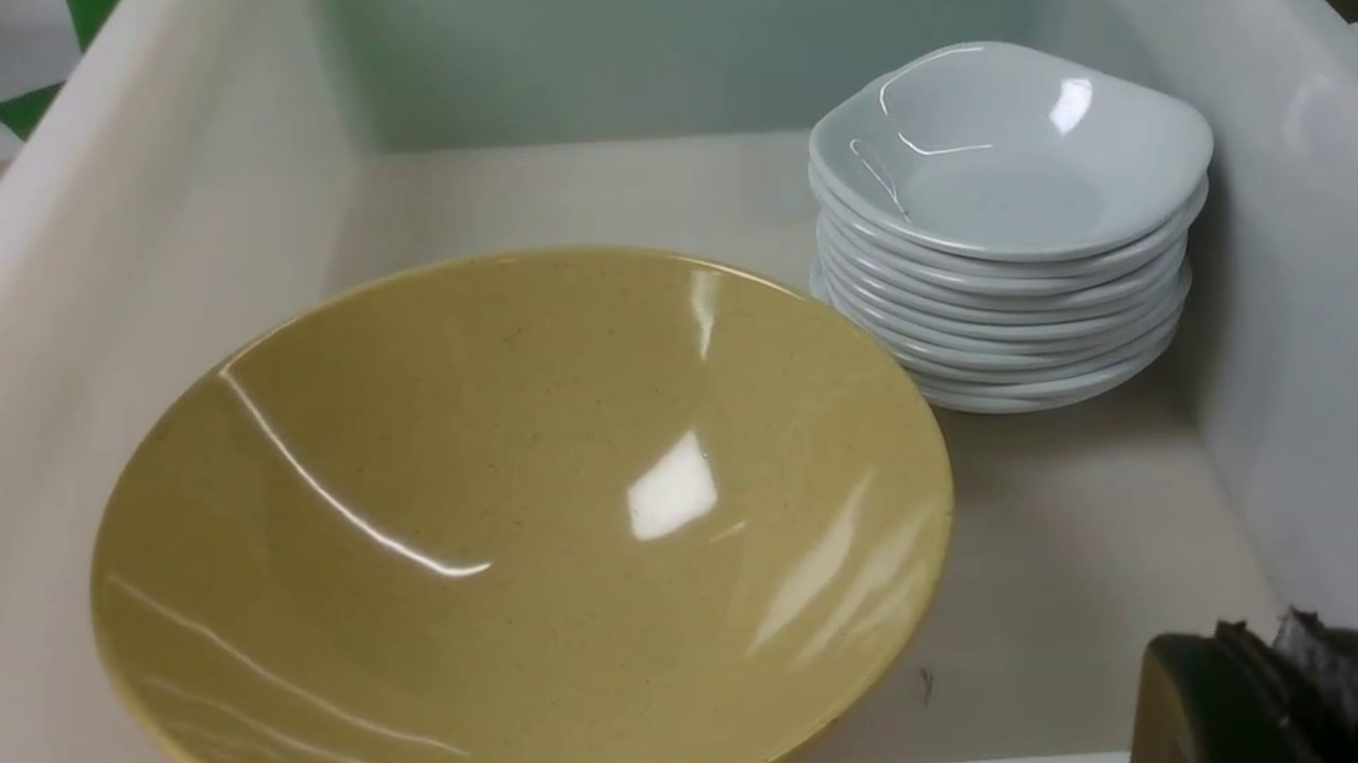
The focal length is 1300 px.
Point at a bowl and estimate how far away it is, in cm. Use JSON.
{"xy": [523, 533], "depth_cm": 41.2}
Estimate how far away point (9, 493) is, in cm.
30.1
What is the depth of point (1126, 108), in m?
0.480
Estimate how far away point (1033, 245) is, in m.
0.448
